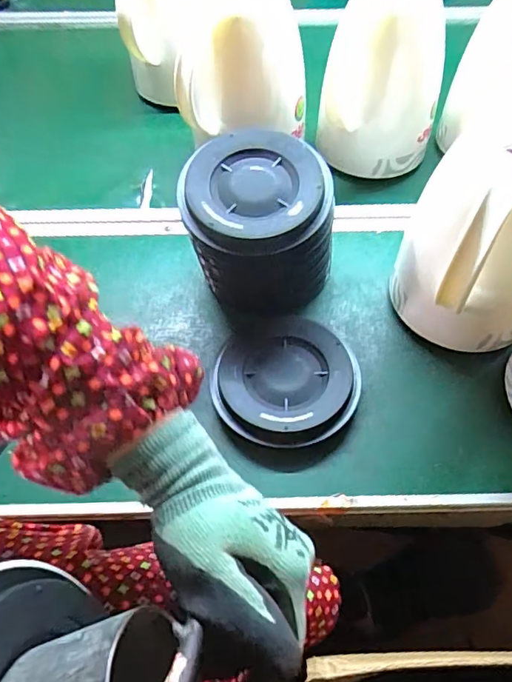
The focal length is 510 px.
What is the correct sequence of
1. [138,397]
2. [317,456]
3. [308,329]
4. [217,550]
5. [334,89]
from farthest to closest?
1. [334,89]
2. [308,329]
3. [317,456]
4. [138,397]
5. [217,550]

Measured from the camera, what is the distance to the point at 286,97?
0.703 metres

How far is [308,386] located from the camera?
0.486 m

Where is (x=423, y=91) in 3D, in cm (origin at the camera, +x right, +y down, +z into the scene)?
(21.4, -31.8, 64.0)

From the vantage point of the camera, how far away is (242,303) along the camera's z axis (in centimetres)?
56.1

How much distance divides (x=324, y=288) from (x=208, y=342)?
0.482 feet

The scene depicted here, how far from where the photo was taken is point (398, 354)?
0.536 metres

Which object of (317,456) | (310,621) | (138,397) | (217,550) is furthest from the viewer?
(317,456)

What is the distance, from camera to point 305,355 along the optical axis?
0.505 m

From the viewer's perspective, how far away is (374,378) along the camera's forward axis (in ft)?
1.690

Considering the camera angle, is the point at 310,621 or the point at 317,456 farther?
the point at 317,456

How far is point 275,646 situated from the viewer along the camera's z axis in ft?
0.794

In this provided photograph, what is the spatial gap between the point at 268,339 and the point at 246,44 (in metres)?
0.342

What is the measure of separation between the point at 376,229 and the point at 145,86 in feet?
1.287

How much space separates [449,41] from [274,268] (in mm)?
586

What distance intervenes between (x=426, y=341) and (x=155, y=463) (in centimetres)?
34.6

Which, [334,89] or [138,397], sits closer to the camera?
[138,397]

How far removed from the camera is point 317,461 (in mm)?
465

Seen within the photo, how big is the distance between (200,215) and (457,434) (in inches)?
12.46

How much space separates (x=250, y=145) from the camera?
0.494 metres

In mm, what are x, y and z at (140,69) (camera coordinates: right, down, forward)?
(-158, -373, 704)

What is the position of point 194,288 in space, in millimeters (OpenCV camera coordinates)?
(-70, -60, 587)
